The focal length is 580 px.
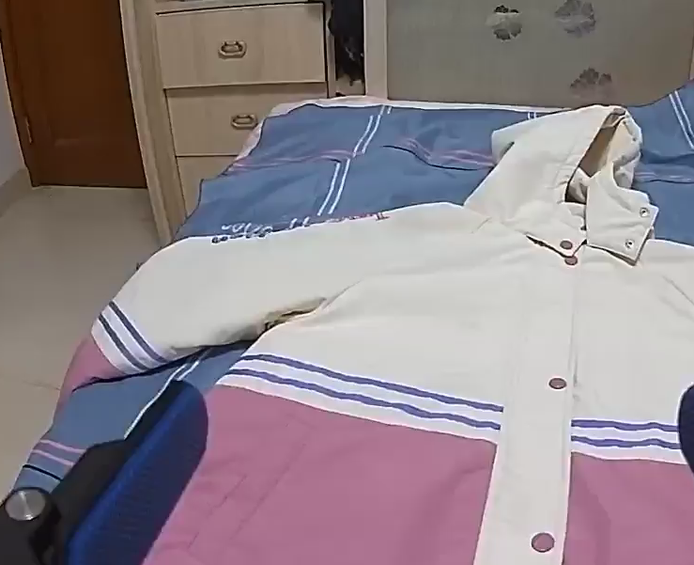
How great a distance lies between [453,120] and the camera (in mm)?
999

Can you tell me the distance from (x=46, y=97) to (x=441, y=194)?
181.3 cm

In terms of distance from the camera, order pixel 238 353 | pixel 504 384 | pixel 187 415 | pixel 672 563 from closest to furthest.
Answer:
1. pixel 187 415
2. pixel 672 563
3. pixel 504 384
4. pixel 238 353

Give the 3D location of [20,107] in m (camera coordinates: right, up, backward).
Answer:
(-1.325, 0.638, -1.958)

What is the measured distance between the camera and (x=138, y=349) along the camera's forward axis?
53.8cm

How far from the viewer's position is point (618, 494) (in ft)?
1.162

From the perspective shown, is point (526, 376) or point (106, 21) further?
point (106, 21)

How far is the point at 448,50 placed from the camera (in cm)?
118.1

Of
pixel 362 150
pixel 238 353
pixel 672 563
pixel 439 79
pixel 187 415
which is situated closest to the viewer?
pixel 187 415

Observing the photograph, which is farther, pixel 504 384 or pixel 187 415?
pixel 504 384

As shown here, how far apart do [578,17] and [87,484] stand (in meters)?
1.301

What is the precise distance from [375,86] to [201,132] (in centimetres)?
48.9

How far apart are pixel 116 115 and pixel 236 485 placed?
184.0 centimetres

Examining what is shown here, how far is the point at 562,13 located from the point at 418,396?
1014 millimetres

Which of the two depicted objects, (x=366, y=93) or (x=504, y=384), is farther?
(x=366, y=93)

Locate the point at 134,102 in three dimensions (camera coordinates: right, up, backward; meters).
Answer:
(-0.540, 0.428, -1.322)

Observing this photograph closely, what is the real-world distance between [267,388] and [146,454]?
37.5cm

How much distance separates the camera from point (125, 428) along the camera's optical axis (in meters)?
0.477

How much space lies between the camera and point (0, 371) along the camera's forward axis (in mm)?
1282

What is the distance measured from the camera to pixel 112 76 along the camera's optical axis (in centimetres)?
182.0

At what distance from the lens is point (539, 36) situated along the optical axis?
1.133 m

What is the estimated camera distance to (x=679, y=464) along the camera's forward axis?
365 mm

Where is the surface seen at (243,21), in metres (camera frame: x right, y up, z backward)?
(-0.263, 0.608, -1.262)
